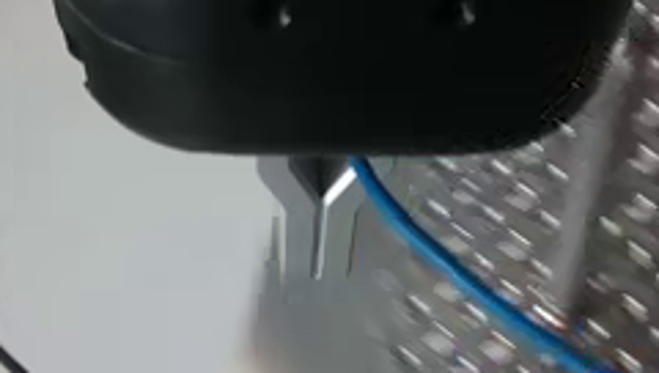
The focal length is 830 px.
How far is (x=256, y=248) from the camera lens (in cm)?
33.2

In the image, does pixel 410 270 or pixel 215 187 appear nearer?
pixel 410 270

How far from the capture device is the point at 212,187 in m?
0.350

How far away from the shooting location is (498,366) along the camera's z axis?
29.4 centimetres

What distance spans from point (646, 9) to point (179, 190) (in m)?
0.203

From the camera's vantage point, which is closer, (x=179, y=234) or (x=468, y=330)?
(x=468, y=330)

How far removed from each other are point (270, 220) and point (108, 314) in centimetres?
7.6

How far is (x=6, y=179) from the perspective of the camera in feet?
1.224

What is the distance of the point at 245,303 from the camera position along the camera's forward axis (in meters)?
0.322

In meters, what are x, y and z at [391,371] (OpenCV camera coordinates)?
(0.022, 0.067, 0.300)

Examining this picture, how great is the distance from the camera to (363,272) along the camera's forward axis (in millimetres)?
319

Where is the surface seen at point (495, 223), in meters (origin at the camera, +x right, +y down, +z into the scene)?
(0.062, 0.014, 0.319)

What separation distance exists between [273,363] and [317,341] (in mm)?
18

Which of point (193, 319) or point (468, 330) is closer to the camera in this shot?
point (468, 330)

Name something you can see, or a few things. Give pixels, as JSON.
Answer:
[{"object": "cable", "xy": [542, 341]}]

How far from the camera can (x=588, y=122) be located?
332 millimetres

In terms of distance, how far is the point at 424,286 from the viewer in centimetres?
31.2

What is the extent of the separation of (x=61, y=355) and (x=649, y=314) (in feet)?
0.722
